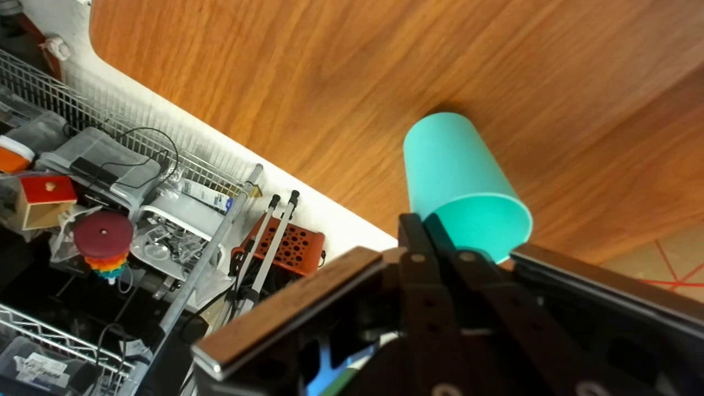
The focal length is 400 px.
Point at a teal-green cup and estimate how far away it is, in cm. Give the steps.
Pixel: (457, 157)
Edges: (420, 218), (499, 166)
Apparent size = √((499 - 420)² + (218 - 166)²) = 95 px
Physical size ≈ 4.0 cm
Distance = focal length · physical size / apparent size = 400 · 4.0 / 95 = 16.8 cm
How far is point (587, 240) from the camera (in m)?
0.251
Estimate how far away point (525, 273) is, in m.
0.121
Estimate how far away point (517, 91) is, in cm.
19.5
